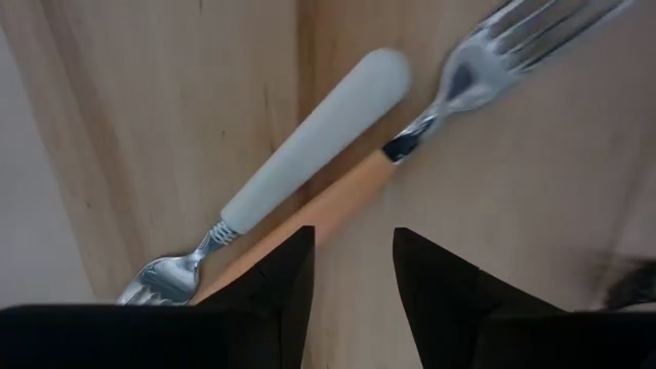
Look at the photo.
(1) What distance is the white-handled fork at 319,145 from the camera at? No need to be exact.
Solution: roughly 5 inches
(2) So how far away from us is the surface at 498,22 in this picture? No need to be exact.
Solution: roughly 4 inches
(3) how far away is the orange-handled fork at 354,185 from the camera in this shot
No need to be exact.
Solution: roughly 5 inches
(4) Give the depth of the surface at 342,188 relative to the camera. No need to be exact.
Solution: roughly 5 inches
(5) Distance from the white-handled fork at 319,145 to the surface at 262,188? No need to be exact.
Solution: roughly 1 inch
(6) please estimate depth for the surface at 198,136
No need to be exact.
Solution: roughly 5 inches
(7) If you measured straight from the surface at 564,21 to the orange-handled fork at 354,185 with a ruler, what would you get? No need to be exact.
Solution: roughly 3 inches
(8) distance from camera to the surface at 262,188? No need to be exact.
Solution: roughly 5 inches
